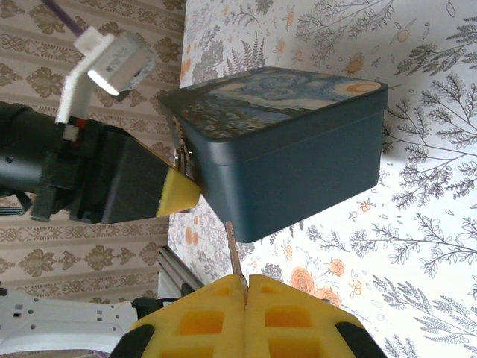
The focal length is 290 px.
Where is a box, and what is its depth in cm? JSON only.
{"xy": [284, 141], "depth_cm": 16.4}
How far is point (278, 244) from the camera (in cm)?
37.0
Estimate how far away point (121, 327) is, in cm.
43.9
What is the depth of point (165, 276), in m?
0.774
